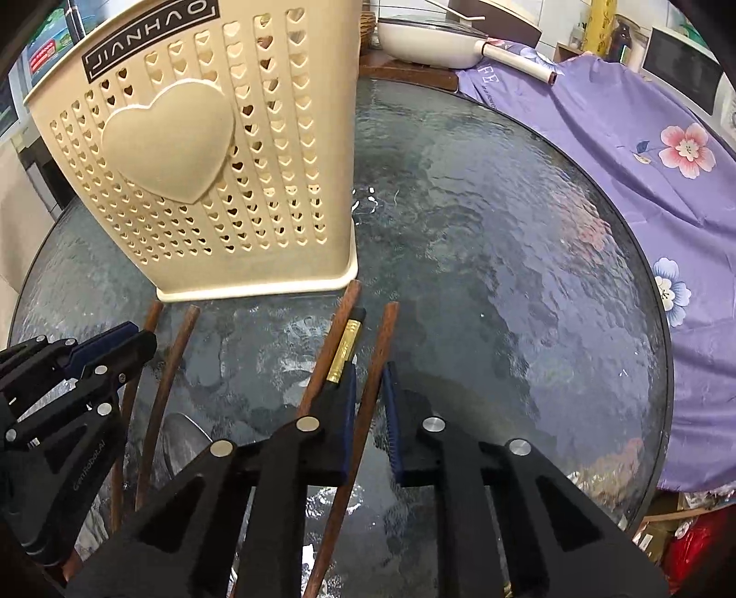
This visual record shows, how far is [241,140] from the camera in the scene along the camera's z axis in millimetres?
76

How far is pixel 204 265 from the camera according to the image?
0.428 feet

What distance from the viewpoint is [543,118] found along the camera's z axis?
441 millimetres

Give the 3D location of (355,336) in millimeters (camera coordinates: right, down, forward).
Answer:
(-6, 20, 141)

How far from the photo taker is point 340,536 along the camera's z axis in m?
0.090

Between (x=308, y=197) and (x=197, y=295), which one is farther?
(x=197, y=295)

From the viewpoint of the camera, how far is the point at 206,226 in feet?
0.353

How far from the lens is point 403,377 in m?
0.132

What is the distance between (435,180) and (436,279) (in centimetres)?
10.7

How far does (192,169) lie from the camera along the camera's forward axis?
0.081m

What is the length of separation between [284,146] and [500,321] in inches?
5.45

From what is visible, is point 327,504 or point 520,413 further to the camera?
point 520,413

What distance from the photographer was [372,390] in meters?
0.116

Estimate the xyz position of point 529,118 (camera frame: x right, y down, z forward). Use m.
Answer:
(0.357, -0.393, 0.456)

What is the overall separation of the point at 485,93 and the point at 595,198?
43.0cm

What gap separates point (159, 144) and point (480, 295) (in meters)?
0.173

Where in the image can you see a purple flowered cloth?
(644, 152)

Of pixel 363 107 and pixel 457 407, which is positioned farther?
pixel 363 107
